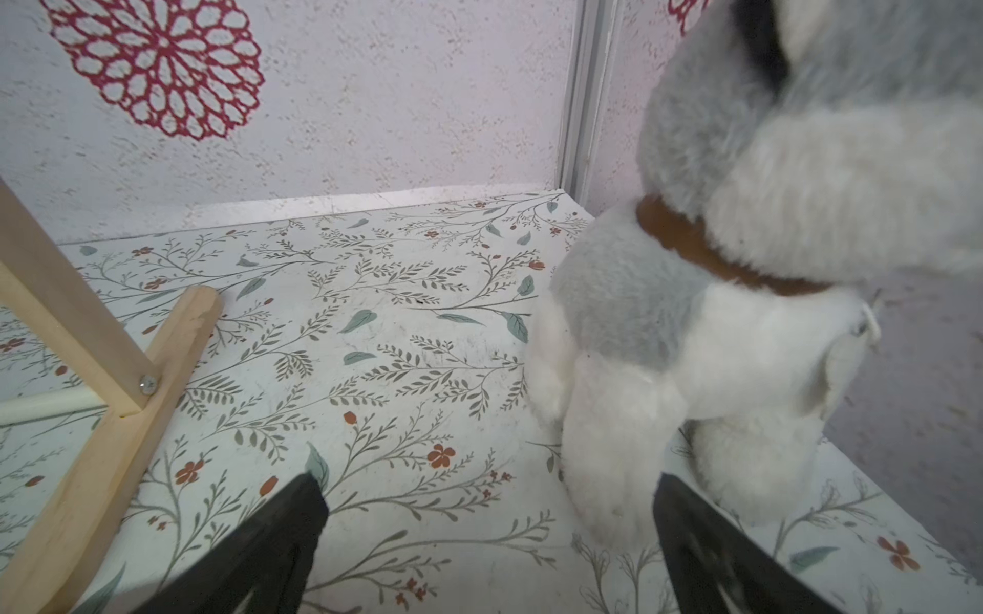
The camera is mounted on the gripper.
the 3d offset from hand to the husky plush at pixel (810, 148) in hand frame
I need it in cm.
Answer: right: 8.0 centimetres; up: 8.1 centimetres; forward: 3.1 centimetres
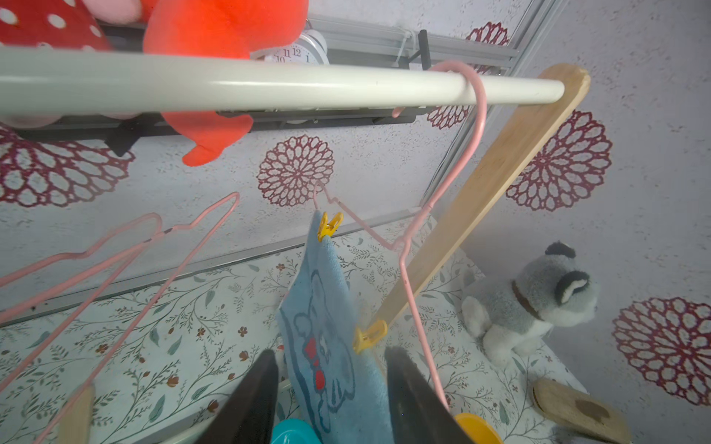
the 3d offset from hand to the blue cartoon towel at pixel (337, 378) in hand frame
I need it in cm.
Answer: left: 0.1 centimetres; down: 19.8 centimetres; forward: 11.8 centimetres
